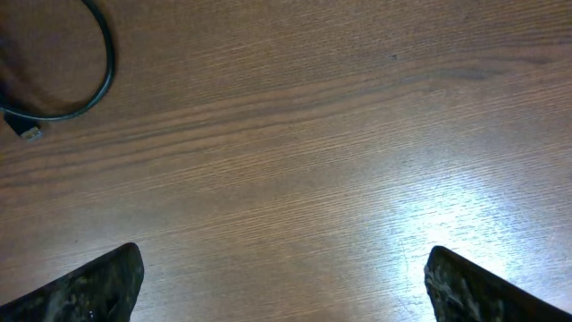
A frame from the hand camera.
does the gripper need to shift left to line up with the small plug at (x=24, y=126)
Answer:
yes
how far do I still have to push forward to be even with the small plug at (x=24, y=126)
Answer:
roughly 160 mm
